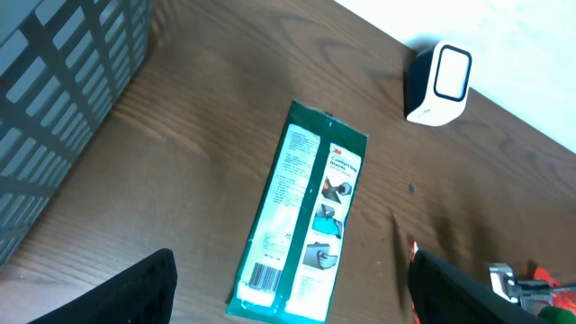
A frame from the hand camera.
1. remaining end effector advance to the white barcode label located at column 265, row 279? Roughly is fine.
19 cm
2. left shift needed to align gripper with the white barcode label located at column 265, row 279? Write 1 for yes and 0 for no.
1
